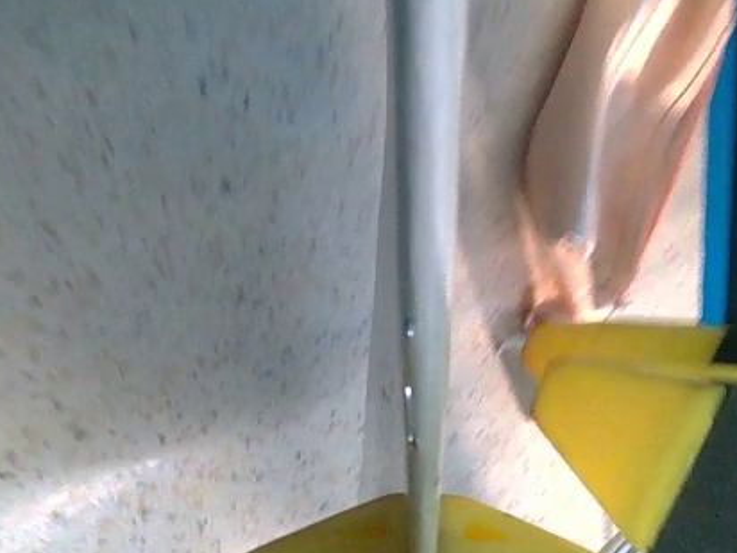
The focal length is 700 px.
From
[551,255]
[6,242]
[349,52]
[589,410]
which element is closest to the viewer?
[589,410]

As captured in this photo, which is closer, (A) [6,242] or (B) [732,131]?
(A) [6,242]

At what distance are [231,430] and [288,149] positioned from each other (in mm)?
99

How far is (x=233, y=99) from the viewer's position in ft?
0.74

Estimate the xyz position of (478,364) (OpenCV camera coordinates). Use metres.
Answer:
(0.053, 0.042, 0.334)

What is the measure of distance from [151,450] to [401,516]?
6.35 inches

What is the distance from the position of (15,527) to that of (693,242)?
1.500ft

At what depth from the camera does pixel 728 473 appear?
0.12 metres

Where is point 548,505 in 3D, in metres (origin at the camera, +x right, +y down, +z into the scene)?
(0.105, 0.134, 0.400)

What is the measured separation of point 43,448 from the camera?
7.89 inches

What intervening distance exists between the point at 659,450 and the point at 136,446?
157 millimetres

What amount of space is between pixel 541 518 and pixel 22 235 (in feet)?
1.05

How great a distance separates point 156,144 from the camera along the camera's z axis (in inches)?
8.31

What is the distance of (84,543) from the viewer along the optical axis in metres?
0.21

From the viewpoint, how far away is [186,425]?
0.23 metres

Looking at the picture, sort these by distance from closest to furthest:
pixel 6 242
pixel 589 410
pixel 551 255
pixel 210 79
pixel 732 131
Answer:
pixel 589 410, pixel 6 242, pixel 210 79, pixel 551 255, pixel 732 131

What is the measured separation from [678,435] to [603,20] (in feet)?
0.88

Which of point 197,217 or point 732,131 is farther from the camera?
point 732,131

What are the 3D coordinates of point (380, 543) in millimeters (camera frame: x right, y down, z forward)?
(1, 30, 77)

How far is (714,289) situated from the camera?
560 millimetres

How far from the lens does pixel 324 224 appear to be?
258 mm

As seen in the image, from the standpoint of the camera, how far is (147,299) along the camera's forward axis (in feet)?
0.71
